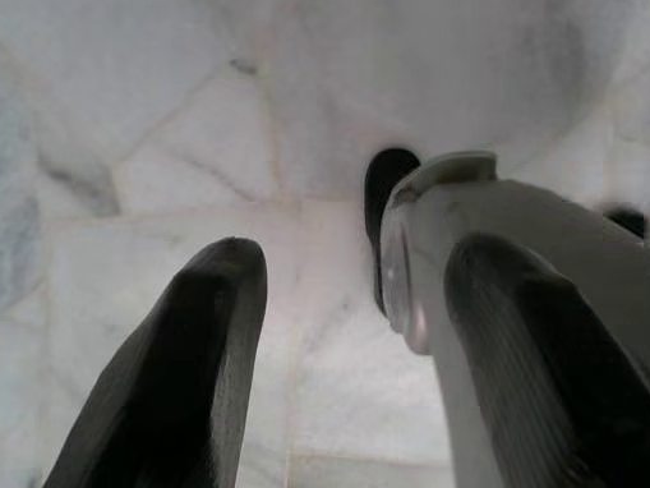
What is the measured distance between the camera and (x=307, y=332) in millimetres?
655

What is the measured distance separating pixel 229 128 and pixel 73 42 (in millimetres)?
213

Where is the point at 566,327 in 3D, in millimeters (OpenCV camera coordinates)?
(32, 11, 69)

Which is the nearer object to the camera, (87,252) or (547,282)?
(547,282)

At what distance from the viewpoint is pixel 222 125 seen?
0.615 meters

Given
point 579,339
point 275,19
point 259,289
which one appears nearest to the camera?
point 579,339

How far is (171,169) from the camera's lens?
2.059 feet

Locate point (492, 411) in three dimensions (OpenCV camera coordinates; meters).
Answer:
(0.026, 0.026, 0.082)

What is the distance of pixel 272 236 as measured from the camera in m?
0.637

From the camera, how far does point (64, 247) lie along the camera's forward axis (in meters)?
0.654

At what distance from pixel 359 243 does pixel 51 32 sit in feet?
1.470

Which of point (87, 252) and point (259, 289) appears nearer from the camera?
point (259, 289)

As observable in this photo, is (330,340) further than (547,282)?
Yes

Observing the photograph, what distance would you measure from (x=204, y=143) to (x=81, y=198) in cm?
17.3

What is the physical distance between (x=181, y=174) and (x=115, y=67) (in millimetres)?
150

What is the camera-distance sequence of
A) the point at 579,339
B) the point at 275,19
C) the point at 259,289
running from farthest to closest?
the point at 275,19, the point at 259,289, the point at 579,339

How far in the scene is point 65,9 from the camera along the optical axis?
60.0 cm

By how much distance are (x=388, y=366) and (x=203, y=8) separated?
48.6 centimetres

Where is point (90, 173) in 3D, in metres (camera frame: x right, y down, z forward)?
(-0.292, -0.088, 0.634)

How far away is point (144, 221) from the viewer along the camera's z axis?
2.103 feet

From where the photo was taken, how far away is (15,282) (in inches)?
26.25

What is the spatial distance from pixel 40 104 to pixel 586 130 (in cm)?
65.6

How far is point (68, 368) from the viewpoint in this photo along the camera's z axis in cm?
68.3
